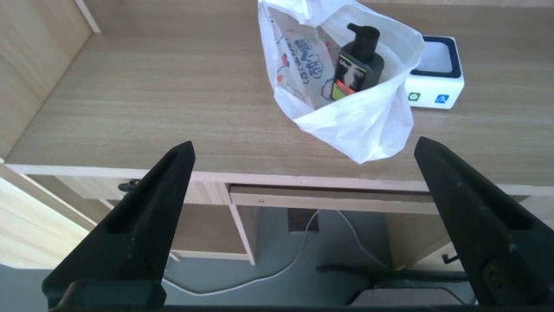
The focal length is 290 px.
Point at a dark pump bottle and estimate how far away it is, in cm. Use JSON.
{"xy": [360, 64], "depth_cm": 38.2}
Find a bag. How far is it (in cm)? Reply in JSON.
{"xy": [362, 124], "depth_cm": 34.8}
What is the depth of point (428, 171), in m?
0.118
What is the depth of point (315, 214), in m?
1.085
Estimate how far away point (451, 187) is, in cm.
10.0
